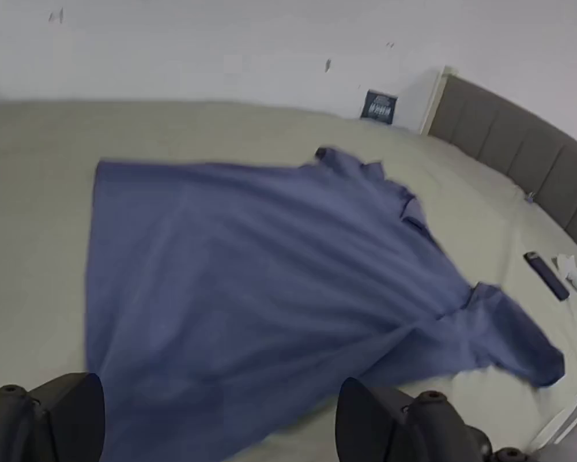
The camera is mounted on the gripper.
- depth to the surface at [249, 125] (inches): 34.0
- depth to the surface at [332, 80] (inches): 48.2
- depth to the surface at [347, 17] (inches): 42.6
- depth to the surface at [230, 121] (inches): 33.8
